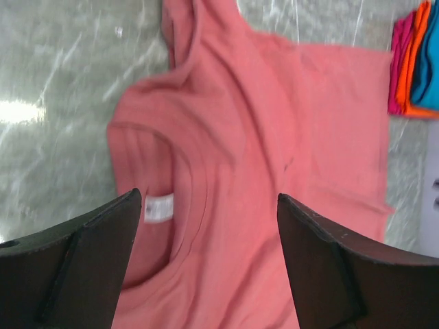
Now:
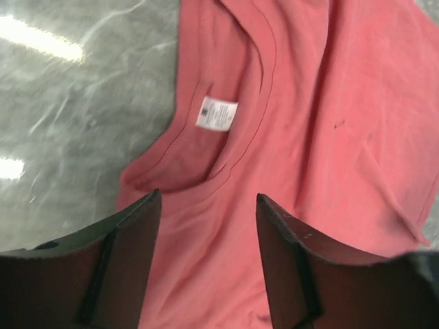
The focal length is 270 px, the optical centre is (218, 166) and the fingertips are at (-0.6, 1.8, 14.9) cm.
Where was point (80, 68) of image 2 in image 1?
[1, 170]
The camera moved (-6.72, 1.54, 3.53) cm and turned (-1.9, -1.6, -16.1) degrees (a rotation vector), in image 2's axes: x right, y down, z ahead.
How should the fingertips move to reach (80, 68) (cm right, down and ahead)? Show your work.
Match in image 1: (1, 170)
Lens distortion: small
Without the rotation = (1, 170) rotated by (1.9, 1.6, 16.1) degrees = (21, 103)
Disparity in x = 21 − 80 = -59 px
Pixels from centre = 21 − 218 = -197 px
Depth = (focal length × move right − pixels from centre × move ahead) ÷ disparity = (270 × (-6.72) − (-197) × 3.53) ÷ (-59) = (-1814.4 − (-695.41)) ÷ (-59) = -1118.99 ÷ (-59) = 19.0 cm
Right of the camera ≈ -9.9 cm
Down from the camera ≈ -7.0 cm
Offset = (right, down, depth) − fingertips = (-9.9, -7.0, 19.0) − (-0.6, 1.8, 14.9) = (-9.3, -8.8, 4.1) cm
Between the fingers? no
